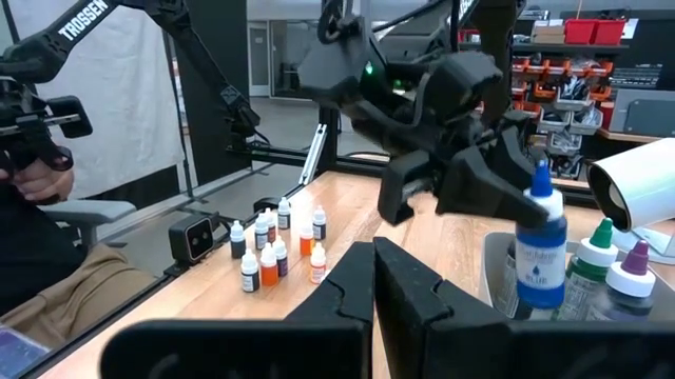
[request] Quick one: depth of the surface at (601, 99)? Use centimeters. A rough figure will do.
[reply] Around 186 cm
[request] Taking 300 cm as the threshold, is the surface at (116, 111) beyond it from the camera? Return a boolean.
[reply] False
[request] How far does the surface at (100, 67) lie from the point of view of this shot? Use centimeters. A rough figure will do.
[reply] Around 194 cm
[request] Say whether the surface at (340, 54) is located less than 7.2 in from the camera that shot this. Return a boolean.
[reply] False
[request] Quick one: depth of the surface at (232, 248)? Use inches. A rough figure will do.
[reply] Around 17 in
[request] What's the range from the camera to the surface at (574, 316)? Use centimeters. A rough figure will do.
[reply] Around 31 cm
